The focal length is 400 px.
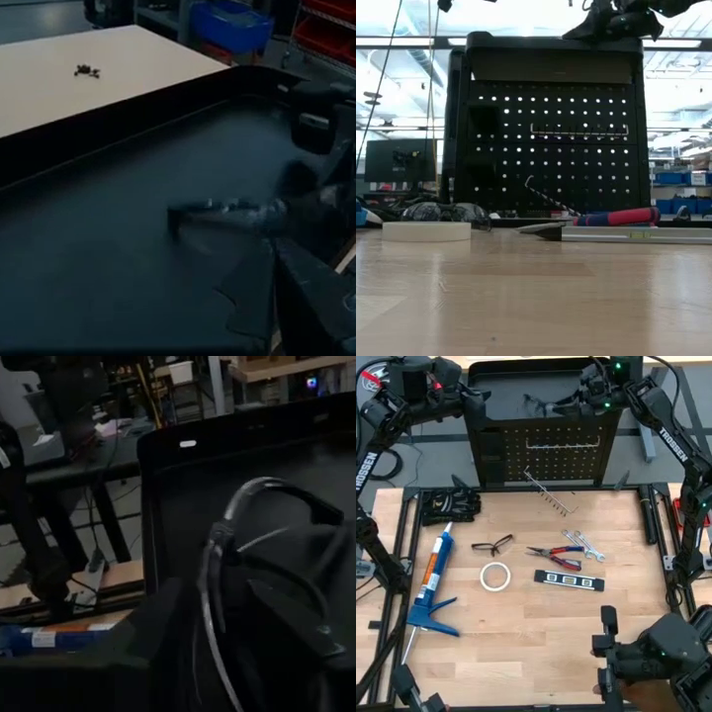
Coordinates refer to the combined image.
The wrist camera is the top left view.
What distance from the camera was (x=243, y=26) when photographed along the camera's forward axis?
3158 millimetres

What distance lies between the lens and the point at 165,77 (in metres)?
1.541

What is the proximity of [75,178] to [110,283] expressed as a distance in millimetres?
111

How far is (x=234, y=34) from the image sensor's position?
10.458ft

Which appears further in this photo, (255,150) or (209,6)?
(209,6)

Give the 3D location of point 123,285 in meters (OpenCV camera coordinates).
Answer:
(-0.033, 0.066, 0.252)

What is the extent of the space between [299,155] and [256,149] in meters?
0.043

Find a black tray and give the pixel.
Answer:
(59, 245)

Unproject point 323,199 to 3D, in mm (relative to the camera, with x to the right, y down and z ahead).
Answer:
(106, 15, 278)

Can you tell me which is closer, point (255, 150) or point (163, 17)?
point (255, 150)

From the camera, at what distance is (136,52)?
172.3cm

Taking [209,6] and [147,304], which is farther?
[209,6]

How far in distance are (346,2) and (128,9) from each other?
1.923 m

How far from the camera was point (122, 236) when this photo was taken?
28.7 centimetres

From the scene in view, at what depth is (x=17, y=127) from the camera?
1144 millimetres

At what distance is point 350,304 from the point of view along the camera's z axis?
6.3 centimetres

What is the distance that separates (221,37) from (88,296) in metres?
3.312

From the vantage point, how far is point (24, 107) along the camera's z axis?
1.234 meters
